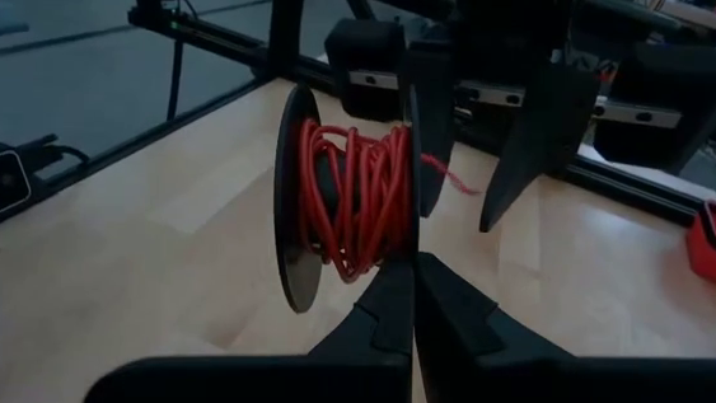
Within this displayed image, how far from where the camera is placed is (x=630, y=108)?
0.190 metres

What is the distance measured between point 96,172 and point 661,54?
0.421 meters

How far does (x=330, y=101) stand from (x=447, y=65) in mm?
422

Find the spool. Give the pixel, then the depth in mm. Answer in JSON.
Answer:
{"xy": [342, 198], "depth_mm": 112}

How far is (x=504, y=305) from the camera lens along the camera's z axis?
1.162 ft

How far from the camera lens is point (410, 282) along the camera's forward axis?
8.2cm

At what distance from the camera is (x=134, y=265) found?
12.00 inches

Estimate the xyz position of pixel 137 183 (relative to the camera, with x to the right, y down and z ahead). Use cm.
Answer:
(-19.8, -1.6, 37.6)

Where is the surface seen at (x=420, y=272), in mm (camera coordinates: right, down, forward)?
(13, 15, 87)

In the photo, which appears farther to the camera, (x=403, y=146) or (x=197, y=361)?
(x=403, y=146)

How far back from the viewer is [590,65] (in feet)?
0.651

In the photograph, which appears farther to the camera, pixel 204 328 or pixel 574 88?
pixel 204 328

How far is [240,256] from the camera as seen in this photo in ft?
1.096

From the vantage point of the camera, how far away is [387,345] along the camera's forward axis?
0.059 meters

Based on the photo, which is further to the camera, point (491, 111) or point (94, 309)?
point (94, 309)

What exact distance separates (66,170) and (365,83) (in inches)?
11.14

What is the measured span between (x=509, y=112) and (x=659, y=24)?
83.1cm

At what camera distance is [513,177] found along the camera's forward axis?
17.6 centimetres
